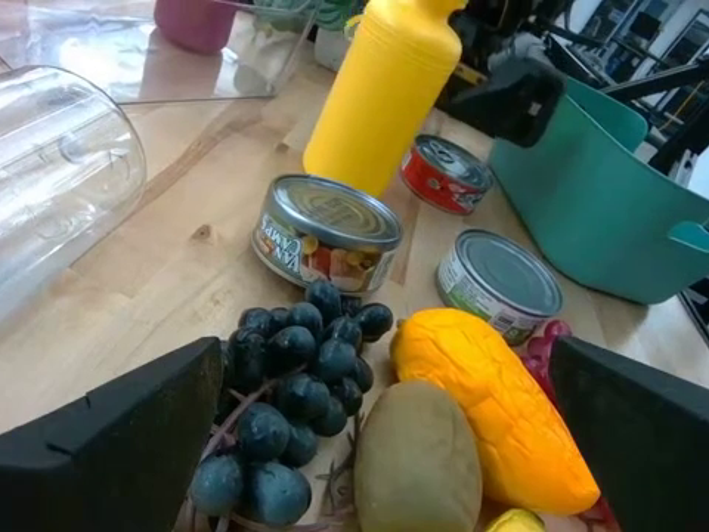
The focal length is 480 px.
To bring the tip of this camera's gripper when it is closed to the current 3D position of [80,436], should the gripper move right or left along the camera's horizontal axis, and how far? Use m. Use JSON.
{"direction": "left", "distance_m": 0.044}

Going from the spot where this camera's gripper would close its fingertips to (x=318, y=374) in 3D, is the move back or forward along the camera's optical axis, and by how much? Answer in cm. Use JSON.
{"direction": "forward", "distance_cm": 8.5}

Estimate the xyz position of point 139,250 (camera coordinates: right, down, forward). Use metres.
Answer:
(-0.112, -0.008, 0.246)

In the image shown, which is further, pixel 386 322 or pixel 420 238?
pixel 420 238

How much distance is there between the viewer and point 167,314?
224 millimetres

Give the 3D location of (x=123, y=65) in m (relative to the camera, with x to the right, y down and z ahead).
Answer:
(-0.187, -0.162, 0.383)

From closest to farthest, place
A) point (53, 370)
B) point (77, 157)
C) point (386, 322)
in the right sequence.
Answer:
point (53, 370) < point (77, 157) < point (386, 322)

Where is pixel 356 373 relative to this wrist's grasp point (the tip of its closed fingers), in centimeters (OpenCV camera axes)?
(-0.7, 2.7, 10.0)

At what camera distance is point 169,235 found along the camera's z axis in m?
0.26

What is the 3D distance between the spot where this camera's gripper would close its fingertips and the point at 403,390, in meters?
0.10

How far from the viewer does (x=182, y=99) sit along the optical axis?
0.38 meters

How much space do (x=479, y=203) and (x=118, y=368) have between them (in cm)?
38.8

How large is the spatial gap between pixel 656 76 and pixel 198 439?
0.76 metres

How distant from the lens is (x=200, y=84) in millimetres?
417

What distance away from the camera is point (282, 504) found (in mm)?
147

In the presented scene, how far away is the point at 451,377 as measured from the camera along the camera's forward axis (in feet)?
0.72

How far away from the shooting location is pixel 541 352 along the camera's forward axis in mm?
285

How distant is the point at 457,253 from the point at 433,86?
0.11 metres

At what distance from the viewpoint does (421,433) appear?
0.18 meters

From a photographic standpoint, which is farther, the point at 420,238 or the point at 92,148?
the point at 420,238

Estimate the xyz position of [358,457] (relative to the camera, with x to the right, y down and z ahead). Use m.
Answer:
(0.001, 0.077, 0.191)

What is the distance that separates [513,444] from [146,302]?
0.18 metres

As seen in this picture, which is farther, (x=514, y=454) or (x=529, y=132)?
(x=529, y=132)

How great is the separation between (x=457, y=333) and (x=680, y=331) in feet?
1.18

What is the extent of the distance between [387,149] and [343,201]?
77mm

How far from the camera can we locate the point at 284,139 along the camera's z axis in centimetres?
40.9

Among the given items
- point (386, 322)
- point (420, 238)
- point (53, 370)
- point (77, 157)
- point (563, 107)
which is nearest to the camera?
point (53, 370)
